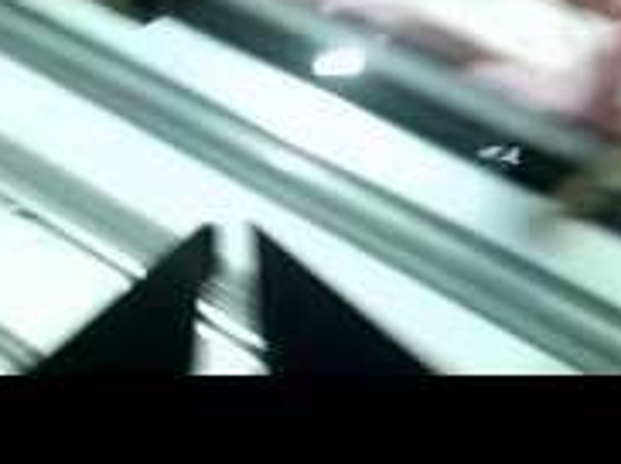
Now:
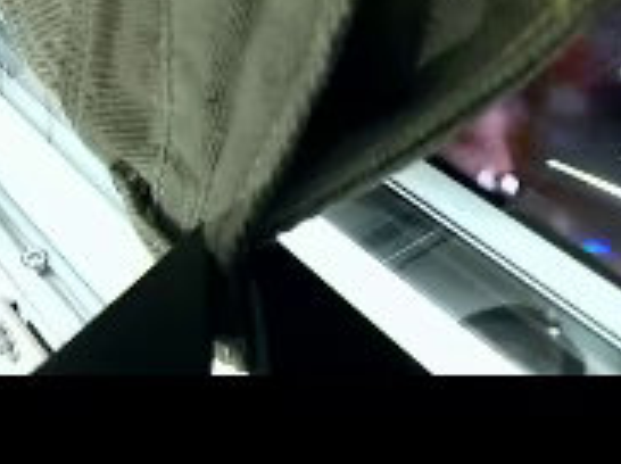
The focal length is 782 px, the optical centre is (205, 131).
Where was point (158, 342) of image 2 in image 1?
on the gripper
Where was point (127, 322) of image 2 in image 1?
on the gripper
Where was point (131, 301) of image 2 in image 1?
on the gripper
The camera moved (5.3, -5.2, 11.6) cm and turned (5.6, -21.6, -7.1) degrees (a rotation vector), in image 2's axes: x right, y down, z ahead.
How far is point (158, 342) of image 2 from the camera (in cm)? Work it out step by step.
Same point in image 1: it moves with the camera, so can't triangulate
Depth by eye: about 13.1 cm
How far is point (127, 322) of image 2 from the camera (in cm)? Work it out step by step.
Same point in image 1: it moves with the camera, so can't triangulate
Depth by eye: about 13.7 cm
